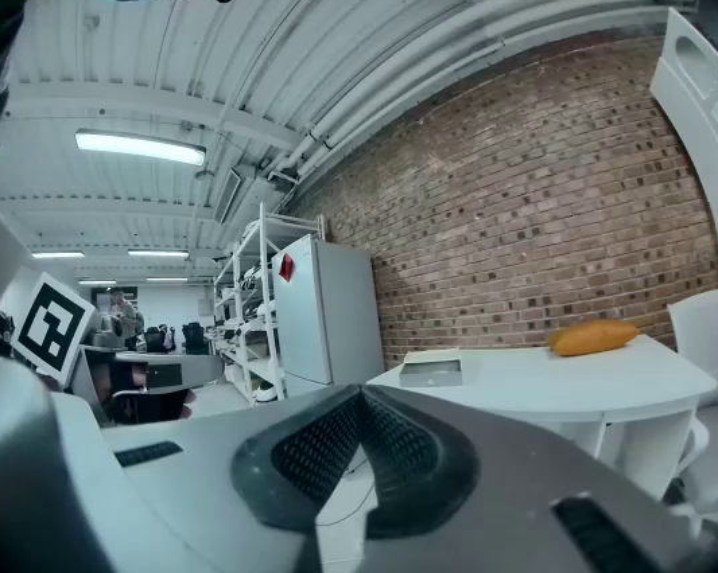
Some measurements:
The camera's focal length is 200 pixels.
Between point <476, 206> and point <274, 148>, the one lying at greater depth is point <274, 148>.
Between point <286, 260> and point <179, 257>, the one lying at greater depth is point <179, 257>.
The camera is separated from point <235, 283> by 2.10 meters.
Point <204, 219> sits 2.81 meters from the camera.
